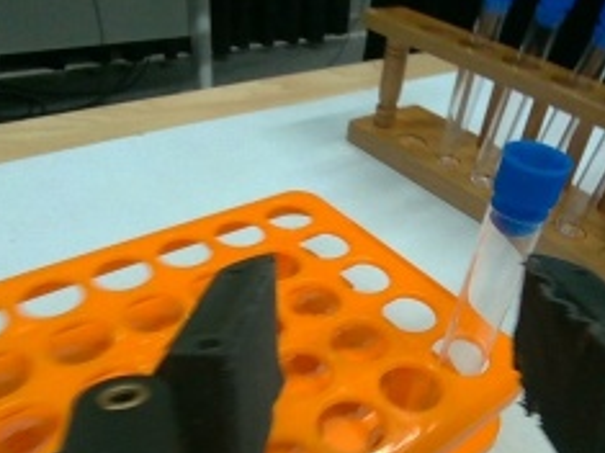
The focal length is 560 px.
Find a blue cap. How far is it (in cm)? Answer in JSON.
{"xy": [534, 168], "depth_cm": 12.4}
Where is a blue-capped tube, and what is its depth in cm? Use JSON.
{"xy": [490, 24], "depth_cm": 29.3}
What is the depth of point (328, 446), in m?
0.14
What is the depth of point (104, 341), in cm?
16.2
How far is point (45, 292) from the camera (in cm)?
17.7
